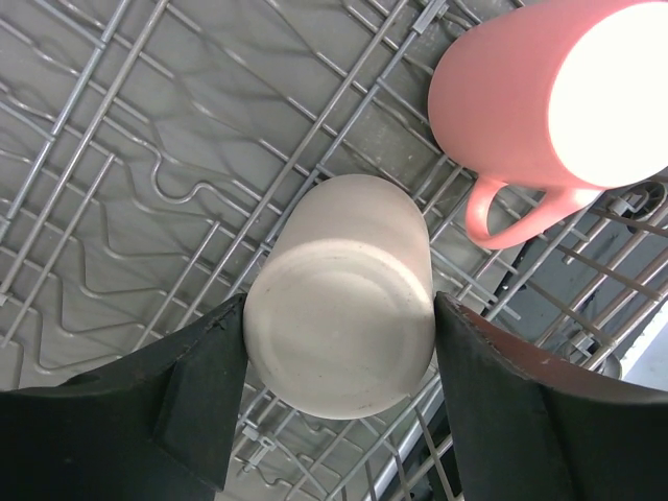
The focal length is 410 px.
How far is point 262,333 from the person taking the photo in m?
0.129

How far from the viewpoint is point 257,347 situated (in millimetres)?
131

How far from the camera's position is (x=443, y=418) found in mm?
310

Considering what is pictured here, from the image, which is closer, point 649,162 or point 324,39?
point 649,162

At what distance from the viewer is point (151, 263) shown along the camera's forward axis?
0.840ft

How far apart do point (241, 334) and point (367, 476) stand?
0.728ft

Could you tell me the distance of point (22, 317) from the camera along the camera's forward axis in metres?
0.259

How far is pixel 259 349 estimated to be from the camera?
13.1 cm

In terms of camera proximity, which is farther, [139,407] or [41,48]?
[41,48]

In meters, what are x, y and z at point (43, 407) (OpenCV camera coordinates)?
(-0.035, 0.018, 0.047)

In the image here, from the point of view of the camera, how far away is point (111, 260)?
253mm

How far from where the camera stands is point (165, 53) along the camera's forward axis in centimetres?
22.2

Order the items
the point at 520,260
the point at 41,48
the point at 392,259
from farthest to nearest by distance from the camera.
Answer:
the point at 520,260
the point at 41,48
the point at 392,259

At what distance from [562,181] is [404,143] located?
0.367 feet

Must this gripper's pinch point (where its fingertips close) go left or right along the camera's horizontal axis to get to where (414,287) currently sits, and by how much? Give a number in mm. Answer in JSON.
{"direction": "right", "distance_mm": 22}

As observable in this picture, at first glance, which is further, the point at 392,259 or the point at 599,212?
the point at 599,212

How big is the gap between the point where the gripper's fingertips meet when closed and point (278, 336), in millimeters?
30

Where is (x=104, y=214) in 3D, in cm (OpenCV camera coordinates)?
(-14.2, -2.2, 24.5)

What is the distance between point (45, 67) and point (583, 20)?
0.836 feet

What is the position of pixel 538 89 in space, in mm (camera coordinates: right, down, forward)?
(67, -54, 136)

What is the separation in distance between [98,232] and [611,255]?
328 millimetres

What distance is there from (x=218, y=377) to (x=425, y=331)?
0.062 meters

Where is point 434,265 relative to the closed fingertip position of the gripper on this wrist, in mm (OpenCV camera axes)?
(62, -10, 119)

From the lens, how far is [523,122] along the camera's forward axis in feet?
0.475

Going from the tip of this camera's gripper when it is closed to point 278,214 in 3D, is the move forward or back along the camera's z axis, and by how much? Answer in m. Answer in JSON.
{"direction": "forward", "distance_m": 0.102}

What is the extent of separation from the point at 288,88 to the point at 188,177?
7.9cm

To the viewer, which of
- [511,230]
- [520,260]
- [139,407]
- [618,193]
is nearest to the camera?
[139,407]
